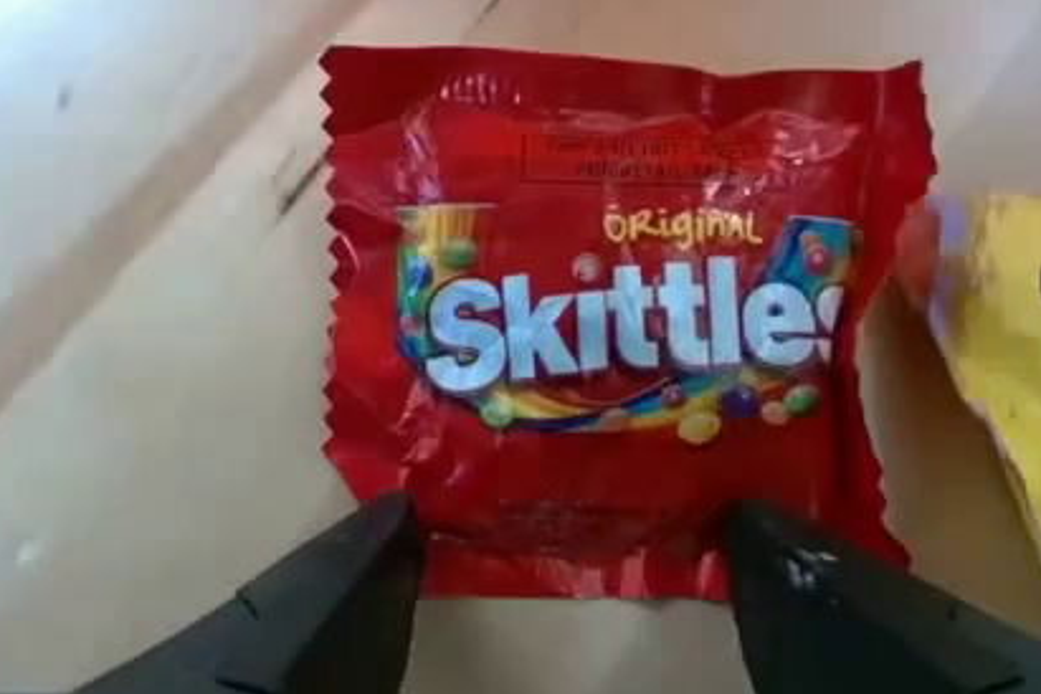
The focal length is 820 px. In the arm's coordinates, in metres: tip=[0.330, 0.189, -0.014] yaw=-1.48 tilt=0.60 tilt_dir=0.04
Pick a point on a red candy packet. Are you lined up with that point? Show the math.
Red candy packet: at (624, 310)
Going straight down, the gripper lands at: (580, 537)
Offset right in the image ≈ 0.003 m
Offset up in the image ≈ 0.027 m
Image right, in the arm's axes = (cos(yaw), sin(yaw)) = (cos(-1.48), sin(-1.48)) = (0.091, -0.996)
Image up, in the arm's axes = (-sin(yaw), cos(yaw)) = (0.996, 0.091)
Move = offset right × image right + offset up × image up = 0.003 × (0.091, -0.996) + 0.027 × (0.996, 0.091) = (0.027, -0.001) m
Target = tip + move = (0.330, 0.189) + (0.027, -0.001) = (0.357, 0.188) m
Distance to move = √(0.027² + (-0.001)²) = 0.027 m
Lined up (within 0.02 m)? 0.027 ≥ 0.02, so no
